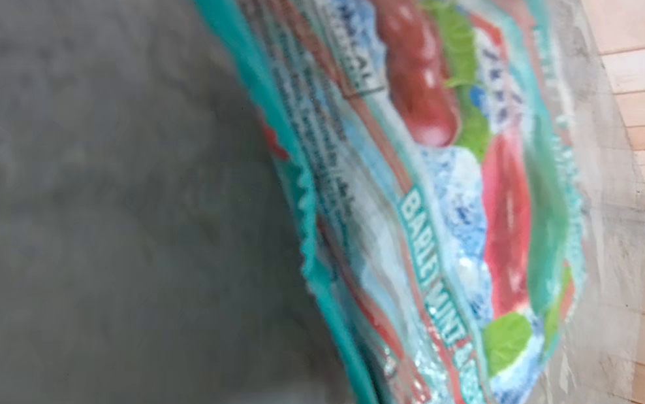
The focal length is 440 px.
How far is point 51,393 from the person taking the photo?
0.246ft

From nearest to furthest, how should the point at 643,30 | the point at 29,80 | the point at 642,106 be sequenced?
the point at 29,80 < the point at 643,30 < the point at 642,106

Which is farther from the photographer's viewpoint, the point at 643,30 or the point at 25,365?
the point at 643,30

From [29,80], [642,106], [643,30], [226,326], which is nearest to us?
[29,80]

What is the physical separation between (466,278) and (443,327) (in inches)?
0.44

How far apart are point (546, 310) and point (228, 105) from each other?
0.101m

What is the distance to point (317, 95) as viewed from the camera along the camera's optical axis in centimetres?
7.2

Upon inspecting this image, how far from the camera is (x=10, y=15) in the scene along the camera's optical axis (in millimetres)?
67

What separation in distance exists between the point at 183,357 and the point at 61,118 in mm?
44

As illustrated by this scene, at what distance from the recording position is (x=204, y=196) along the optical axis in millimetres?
89

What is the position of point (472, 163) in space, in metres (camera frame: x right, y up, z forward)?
(0.033, 0.008, 0.092)

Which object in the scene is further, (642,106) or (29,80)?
(642,106)

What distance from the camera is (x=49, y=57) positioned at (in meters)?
0.070

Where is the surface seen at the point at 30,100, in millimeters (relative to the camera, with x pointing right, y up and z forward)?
(-40, 14, 69)

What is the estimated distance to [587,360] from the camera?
33.8cm

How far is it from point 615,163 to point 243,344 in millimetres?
387

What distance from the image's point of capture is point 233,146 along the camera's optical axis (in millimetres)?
92

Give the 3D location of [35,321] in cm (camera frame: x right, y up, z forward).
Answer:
(-4.1, -1.6, 7.3)

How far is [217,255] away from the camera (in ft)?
0.301

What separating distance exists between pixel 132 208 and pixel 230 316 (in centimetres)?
2.9

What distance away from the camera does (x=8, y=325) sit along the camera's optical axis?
0.232ft

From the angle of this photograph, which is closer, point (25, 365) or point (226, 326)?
point (25, 365)

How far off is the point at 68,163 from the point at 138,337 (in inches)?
1.17
